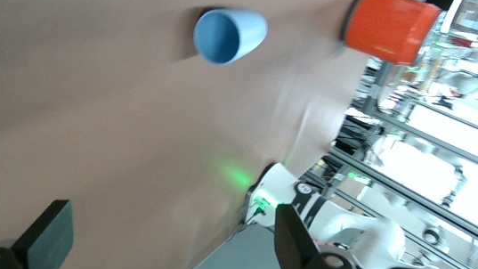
Teleop check — nudging the hand 23cm forward, would it still be short of the cup at [225, 34]? Reply YES or NO. YES.
For the cup at [225, 34], what's the left/right correction for the gripper? Use a full sentence. Measured sideways from the fingers, the position of the cup at [225, 34] is 5.3cm to the right.
In the wrist camera image, does the gripper need to move up or down to point straight at the cup at [225, 34]? Use a full sentence. For the jaws to point directly at the cup at [225, 34], the camera frame direction is up.
